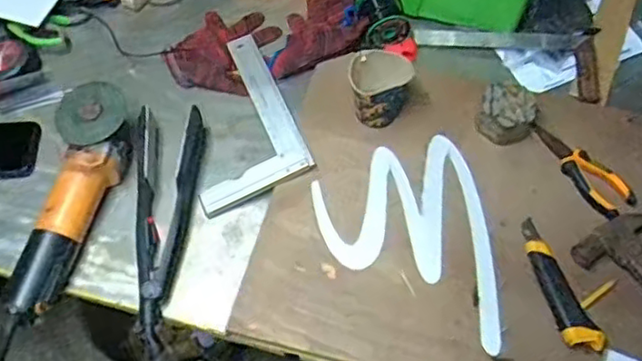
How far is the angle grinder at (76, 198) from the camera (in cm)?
78.1
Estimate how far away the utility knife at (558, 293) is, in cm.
75.7
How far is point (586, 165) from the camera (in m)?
0.84
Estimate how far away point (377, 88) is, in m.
0.81
